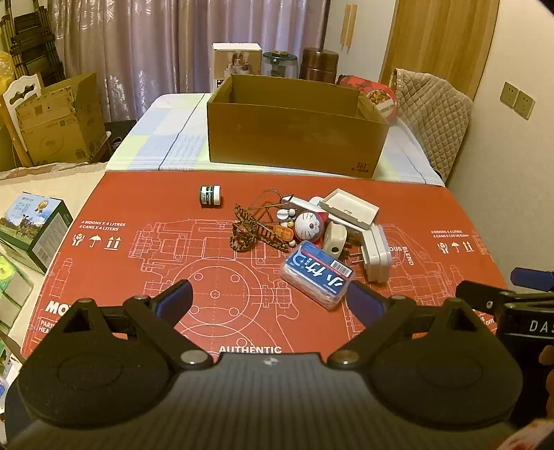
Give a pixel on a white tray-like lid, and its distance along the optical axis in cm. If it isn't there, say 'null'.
column 350, row 208, 42.5 cm
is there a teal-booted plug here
no
